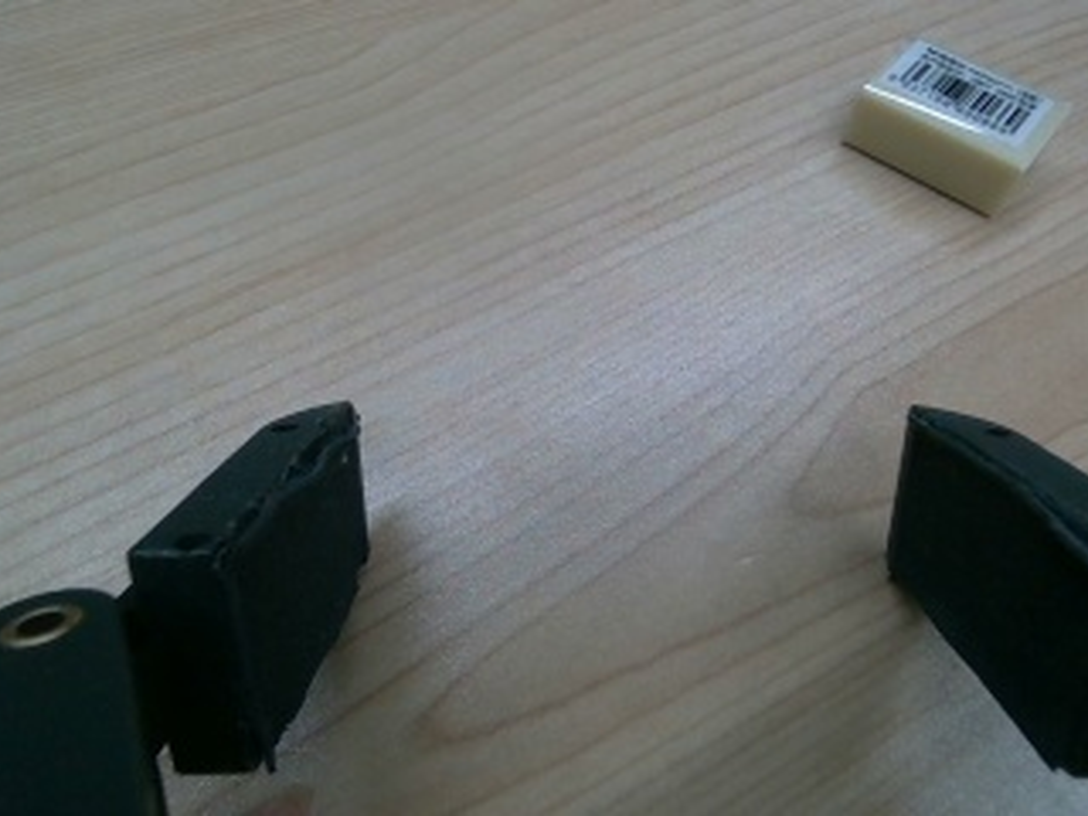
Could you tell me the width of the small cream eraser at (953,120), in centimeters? 2.2 cm
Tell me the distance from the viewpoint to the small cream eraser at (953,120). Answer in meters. 0.130 m
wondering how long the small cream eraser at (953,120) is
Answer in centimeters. 3.2 cm
